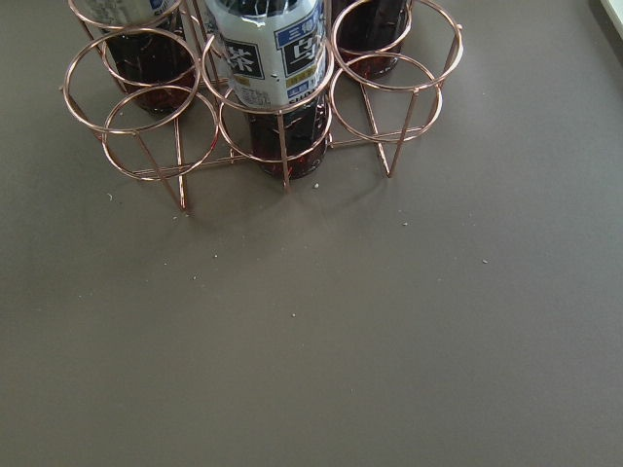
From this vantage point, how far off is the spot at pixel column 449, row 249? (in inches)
~14.3in
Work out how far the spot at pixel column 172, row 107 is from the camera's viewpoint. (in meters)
~0.406m
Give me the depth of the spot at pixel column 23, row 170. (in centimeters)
~39.3cm
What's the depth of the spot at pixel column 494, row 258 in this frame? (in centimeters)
~36.1cm
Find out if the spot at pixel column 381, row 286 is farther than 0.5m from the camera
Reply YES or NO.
NO
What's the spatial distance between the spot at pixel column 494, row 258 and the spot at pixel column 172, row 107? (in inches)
~12.0in
